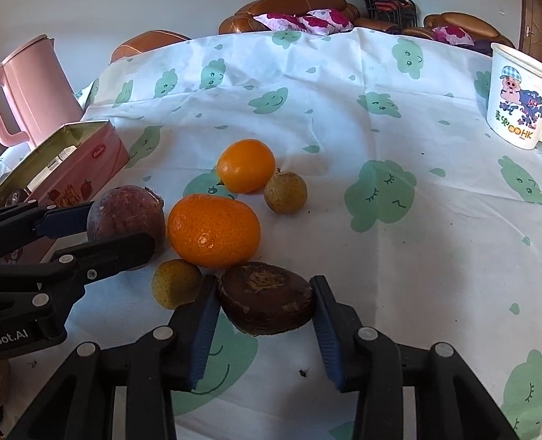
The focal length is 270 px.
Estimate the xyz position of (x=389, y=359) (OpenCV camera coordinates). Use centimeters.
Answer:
(3.5, 4.1, 6.4)

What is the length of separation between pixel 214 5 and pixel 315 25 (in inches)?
41.63

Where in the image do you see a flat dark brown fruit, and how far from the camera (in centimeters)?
(265, 298), 10.0 centimeters

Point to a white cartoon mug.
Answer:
[523,98]

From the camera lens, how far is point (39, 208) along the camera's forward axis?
122mm

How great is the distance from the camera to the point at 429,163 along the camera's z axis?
178 mm

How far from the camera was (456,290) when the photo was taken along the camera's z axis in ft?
0.368

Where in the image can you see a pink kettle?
(22,95)

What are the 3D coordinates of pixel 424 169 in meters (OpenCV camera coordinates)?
(0.117, -0.038, 0.174)

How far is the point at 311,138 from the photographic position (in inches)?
8.60

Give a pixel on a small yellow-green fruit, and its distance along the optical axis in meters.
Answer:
(176, 284), 0.120 meters

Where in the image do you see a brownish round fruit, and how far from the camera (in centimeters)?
(285,193), 15.3 centimeters

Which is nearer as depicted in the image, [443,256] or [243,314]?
[243,314]

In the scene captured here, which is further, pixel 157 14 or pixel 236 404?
pixel 157 14

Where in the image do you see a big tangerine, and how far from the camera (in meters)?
(214,230), 0.117 meters

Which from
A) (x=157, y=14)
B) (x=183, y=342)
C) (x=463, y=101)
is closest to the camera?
(x=183, y=342)

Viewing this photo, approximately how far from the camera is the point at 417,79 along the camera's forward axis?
27.1 centimetres

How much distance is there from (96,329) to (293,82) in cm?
33.1

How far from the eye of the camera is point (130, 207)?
127 millimetres

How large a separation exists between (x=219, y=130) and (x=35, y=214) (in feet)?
0.611

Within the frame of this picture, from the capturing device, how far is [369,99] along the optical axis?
26.0cm

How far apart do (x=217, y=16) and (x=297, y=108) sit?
2757 millimetres

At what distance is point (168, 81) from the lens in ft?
1.241
